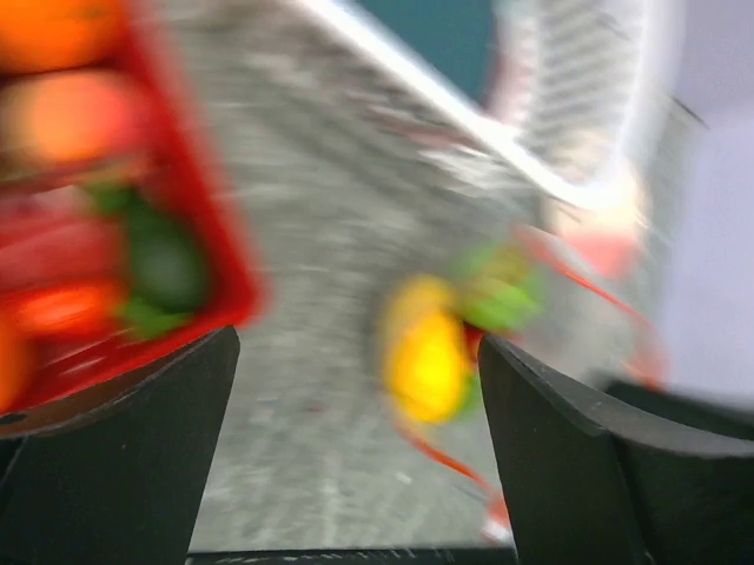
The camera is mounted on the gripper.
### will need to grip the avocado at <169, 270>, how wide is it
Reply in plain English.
4.5 cm

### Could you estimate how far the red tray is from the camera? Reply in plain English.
30.0 cm, roughly.

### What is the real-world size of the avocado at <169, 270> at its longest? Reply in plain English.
I'd put the avocado at <169, 270> at 6.8 cm.

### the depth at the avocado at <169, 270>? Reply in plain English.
Estimated at 29.8 cm.

